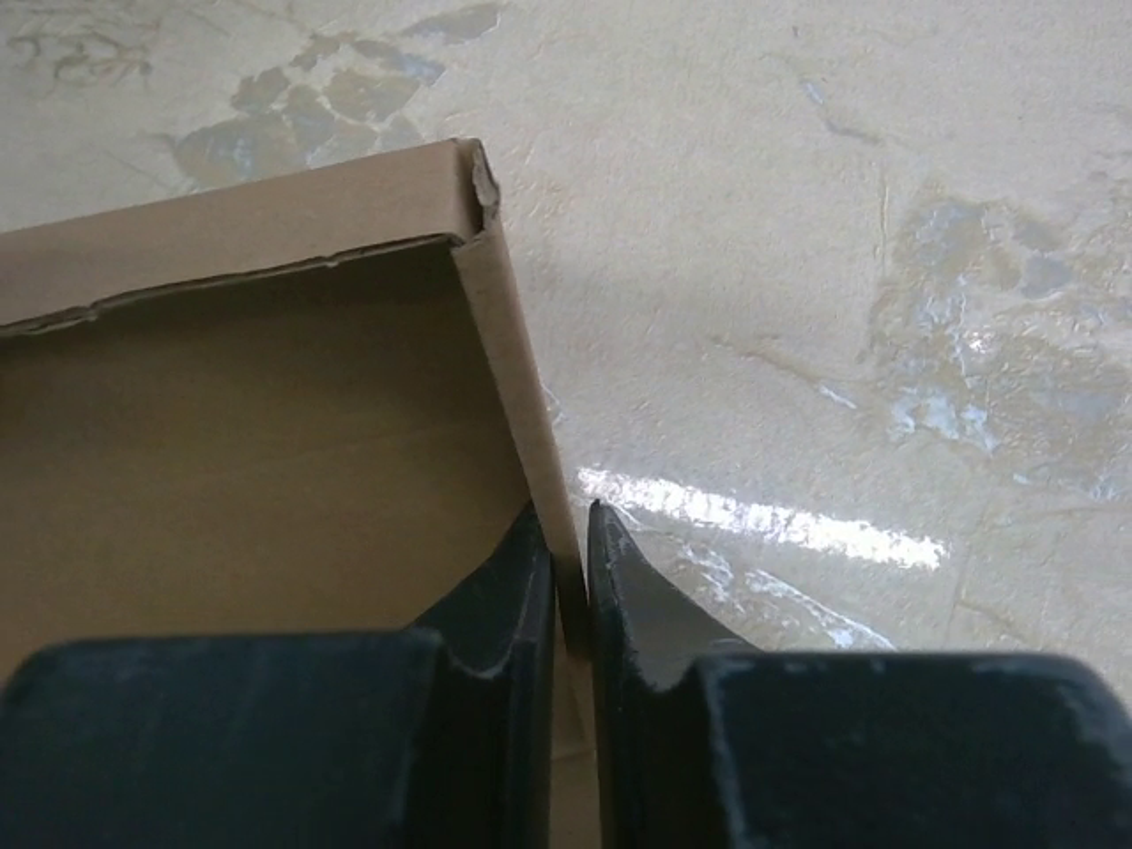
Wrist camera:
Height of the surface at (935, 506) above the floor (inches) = 0
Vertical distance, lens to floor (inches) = 8
